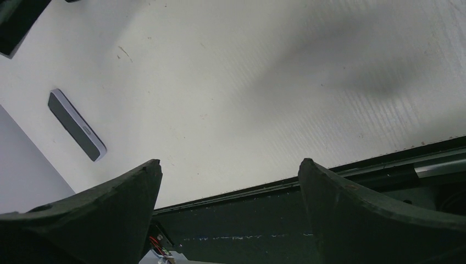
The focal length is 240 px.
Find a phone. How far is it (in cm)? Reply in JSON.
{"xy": [68, 116], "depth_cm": 44.7}
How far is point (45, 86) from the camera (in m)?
0.47
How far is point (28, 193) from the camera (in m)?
0.70
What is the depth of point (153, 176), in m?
0.14
